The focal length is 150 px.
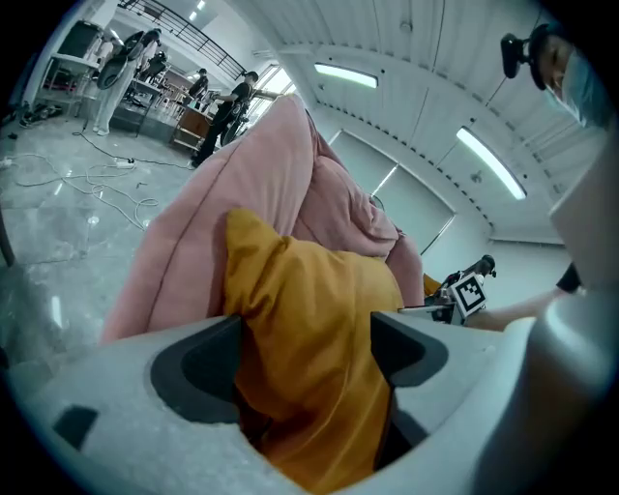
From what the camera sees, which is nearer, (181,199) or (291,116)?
(181,199)

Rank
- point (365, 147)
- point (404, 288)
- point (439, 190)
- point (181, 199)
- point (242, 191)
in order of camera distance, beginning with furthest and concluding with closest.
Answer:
point (365, 147), point (439, 190), point (404, 288), point (242, 191), point (181, 199)

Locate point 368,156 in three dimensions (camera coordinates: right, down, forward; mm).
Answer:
(1470, -2198, 3187)

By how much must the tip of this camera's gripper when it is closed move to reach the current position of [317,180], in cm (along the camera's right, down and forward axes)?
(0.8, -17.2, 14.9)

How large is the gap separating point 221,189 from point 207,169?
25 mm

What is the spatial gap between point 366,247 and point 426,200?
372.7 centimetres

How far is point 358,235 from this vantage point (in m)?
0.33

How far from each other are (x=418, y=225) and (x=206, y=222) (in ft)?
12.81

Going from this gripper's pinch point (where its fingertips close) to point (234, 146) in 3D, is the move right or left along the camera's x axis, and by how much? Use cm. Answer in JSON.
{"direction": "left", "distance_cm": 7.7}

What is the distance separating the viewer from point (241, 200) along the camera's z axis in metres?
0.11

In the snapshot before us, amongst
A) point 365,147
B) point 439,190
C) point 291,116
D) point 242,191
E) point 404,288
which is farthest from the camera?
point 365,147

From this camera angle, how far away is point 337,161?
11.86 inches

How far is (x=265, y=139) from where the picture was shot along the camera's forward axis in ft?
0.42

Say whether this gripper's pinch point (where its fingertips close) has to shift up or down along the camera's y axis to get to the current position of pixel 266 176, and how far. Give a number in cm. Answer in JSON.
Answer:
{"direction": "up", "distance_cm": 12.0}

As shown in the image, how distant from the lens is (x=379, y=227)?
1.200 feet

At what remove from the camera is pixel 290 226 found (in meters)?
0.20

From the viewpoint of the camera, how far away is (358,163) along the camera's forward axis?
3.29 m

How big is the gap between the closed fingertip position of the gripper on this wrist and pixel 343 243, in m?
0.22

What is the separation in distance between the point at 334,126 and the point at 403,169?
215.6cm

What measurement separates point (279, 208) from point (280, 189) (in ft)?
0.07

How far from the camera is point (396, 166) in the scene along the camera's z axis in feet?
9.76

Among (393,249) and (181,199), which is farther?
(393,249)

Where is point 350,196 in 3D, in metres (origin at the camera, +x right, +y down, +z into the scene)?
(0.087, -0.100, 0.294)

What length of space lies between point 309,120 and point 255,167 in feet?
0.63

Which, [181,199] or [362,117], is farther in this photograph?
[362,117]

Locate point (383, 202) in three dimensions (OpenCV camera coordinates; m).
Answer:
(1.773, -0.987, 3.198)

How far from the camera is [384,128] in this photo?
2.61 meters
